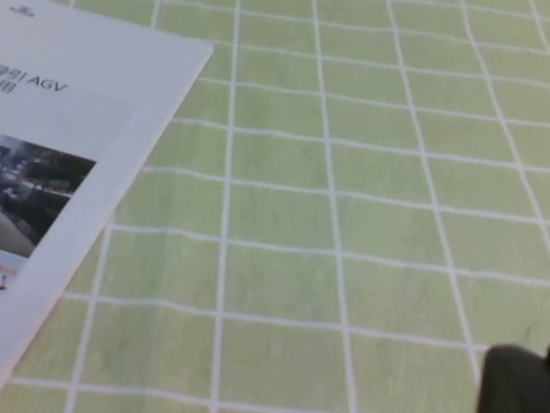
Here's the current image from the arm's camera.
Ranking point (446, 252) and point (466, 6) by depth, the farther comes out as point (466, 6).
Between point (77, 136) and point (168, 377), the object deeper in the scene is point (77, 136).
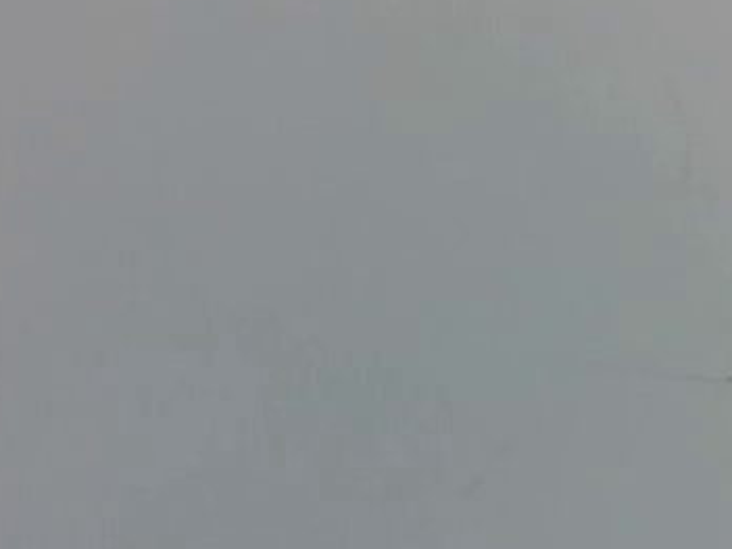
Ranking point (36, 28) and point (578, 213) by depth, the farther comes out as point (578, 213).
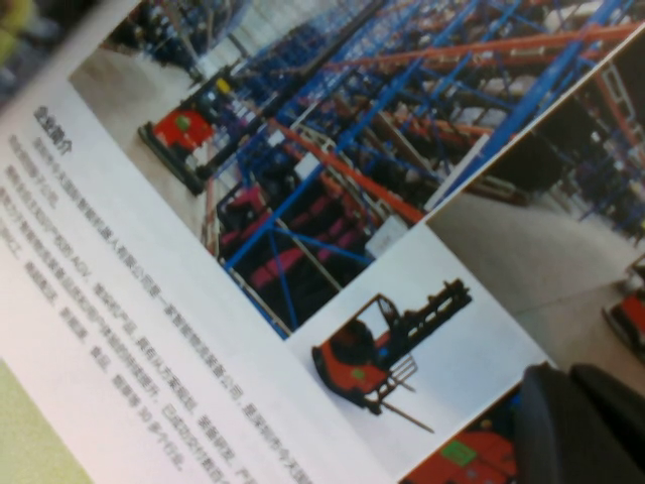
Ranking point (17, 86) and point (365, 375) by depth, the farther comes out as point (17, 86).
